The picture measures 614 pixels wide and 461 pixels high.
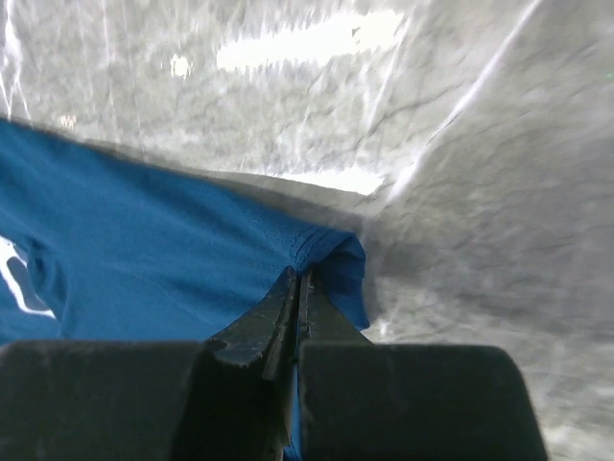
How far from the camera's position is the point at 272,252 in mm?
156

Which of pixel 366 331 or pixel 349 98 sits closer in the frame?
pixel 349 98

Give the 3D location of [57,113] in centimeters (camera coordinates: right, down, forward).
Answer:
(-14.5, -6.4, 21.0)

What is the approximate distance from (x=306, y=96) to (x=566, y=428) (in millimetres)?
155

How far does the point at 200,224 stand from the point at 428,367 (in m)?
0.152

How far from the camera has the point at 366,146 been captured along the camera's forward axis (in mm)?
129

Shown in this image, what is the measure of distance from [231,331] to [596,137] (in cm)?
10.4

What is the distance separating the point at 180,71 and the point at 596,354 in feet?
0.604

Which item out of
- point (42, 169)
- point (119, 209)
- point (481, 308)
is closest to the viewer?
point (481, 308)

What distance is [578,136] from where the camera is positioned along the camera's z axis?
99 millimetres

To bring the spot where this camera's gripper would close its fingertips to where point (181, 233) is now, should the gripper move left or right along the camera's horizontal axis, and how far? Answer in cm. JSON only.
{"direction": "left", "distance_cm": 5.8}

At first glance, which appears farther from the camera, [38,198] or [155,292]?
[38,198]

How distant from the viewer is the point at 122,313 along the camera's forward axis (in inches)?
9.53

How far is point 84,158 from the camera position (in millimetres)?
205

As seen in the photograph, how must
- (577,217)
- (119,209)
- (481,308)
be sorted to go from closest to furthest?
(577,217)
(481,308)
(119,209)

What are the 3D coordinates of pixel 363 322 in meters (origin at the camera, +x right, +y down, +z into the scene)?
(0.021, 0.040, 0.160)

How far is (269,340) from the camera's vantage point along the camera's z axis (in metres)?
0.078

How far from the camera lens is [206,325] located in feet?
0.668

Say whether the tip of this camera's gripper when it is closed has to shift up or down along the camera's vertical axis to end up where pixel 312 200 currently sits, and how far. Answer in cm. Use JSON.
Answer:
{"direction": "up", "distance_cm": 3.0}

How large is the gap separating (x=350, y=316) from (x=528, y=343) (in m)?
0.065

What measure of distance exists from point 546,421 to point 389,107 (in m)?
0.131

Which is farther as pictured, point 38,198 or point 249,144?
point 38,198

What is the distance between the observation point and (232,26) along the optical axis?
0.134 meters

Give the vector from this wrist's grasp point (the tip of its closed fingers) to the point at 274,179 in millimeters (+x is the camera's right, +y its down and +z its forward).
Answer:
(-11, -39, 5)

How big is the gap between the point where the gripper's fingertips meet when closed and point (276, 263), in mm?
14

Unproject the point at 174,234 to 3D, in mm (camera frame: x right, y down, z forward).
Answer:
(-69, 3, 185)

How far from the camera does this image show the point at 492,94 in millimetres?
105
